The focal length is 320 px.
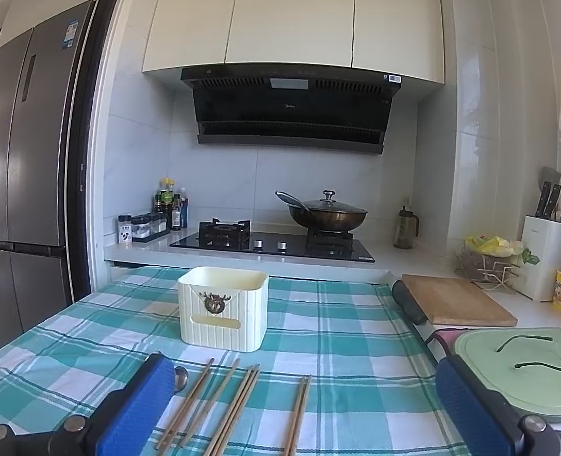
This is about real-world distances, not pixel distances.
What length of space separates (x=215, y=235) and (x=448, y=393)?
1.22 meters

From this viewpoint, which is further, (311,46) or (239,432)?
(311,46)

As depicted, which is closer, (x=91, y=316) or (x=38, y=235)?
(x=91, y=316)

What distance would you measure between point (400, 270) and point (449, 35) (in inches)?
38.09

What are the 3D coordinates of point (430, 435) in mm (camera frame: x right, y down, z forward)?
(200, 276, 322)

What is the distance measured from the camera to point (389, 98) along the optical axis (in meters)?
1.24

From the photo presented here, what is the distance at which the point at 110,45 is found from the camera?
0.90 metres

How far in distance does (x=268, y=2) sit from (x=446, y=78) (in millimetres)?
787

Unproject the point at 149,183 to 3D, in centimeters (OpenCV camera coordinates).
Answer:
(-62.1, -22.0, 140.4)

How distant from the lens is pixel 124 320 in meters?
0.63

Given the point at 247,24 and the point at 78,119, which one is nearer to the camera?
the point at 78,119

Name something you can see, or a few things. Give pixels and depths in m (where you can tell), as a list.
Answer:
- wok (327, 214): 1.150 m
- spoon bowl (180, 378)
- chopsticks (230, 412): 0.379 m
- green cutting board (549, 371): 0.321 m
- wooden board (456, 301): 0.641 m
- holder (224, 308): 0.544 m

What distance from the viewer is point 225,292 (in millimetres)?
540

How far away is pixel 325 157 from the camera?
1522 mm

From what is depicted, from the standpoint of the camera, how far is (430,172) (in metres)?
1.23

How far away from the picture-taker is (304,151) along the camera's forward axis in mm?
1530

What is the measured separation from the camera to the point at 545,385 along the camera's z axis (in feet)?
0.96

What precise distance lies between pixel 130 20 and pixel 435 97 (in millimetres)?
1313
